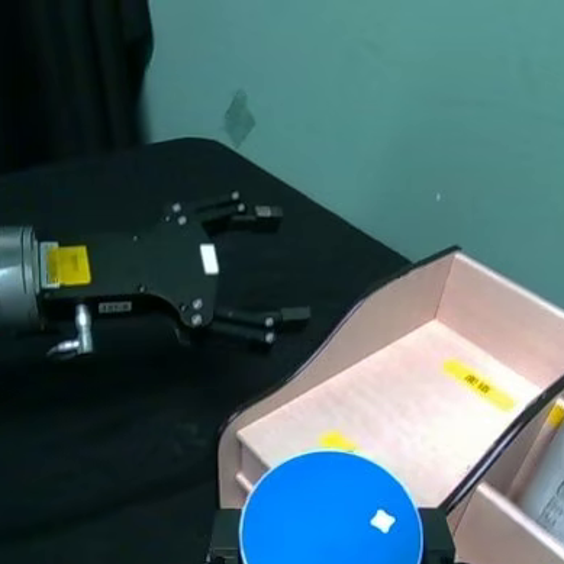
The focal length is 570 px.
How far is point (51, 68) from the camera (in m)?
0.812
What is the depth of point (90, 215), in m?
0.629
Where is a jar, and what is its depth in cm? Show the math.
Pixel: (332, 541)
Edge pixels: (239, 550), (422, 550)
Apparent size = 422 - 239 = 183 px
Real size ≈ 4.7 cm
Distance from the camera = focal length × real size / apparent size = 570 × 4.7 / 183 = 14.6 cm
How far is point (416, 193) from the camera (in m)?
0.584
